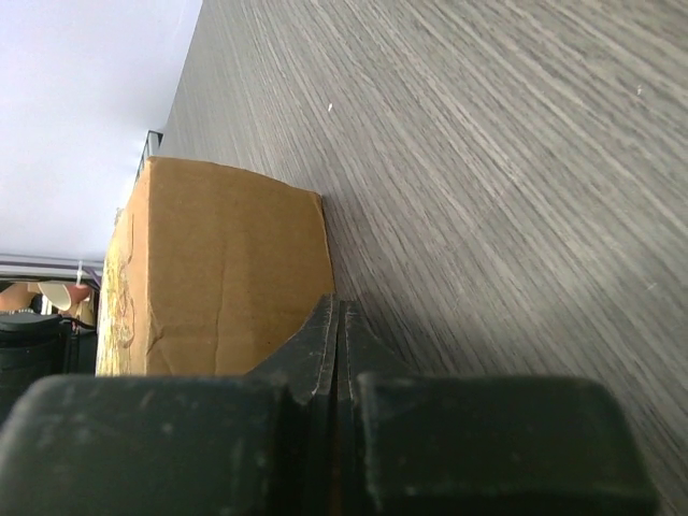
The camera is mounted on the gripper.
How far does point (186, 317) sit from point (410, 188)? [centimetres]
8.1 centimetres

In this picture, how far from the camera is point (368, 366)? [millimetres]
84 millimetres

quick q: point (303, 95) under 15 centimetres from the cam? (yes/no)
No

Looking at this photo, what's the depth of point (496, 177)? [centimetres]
11.2 centimetres

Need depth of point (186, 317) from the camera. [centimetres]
12.7 centimetres

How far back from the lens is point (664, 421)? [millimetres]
77 millimetres

